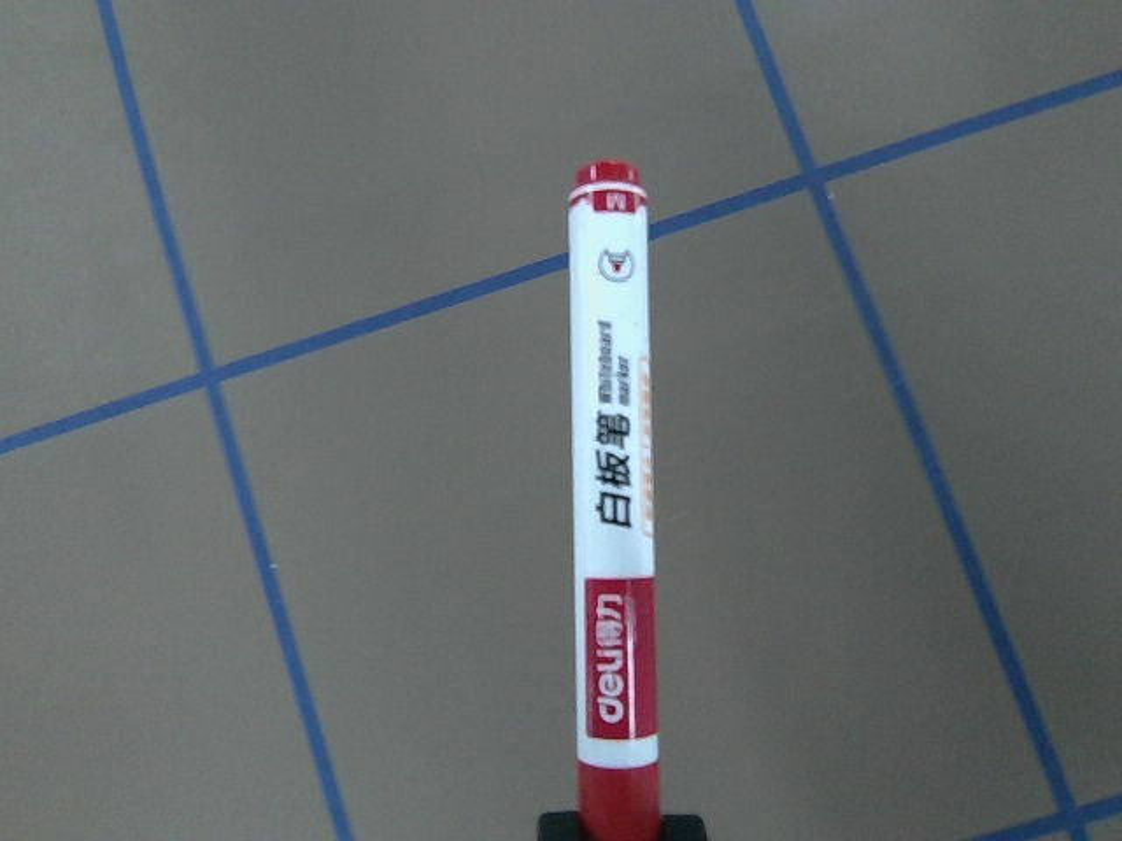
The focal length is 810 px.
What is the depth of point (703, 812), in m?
0.473
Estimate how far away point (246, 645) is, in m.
0.501
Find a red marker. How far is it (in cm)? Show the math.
Pixel: (609, 333)
Opposite edges: (574, 502), (653, 500)
Size in the image = √((653 − 574)² + (502 − 500)²) = 79 px
Real size ≈ 1.5 cm
Distance = focal length × real size / size in the image = 810 × 1.5 / 79 = 15.4 cm
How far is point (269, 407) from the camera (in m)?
0.512
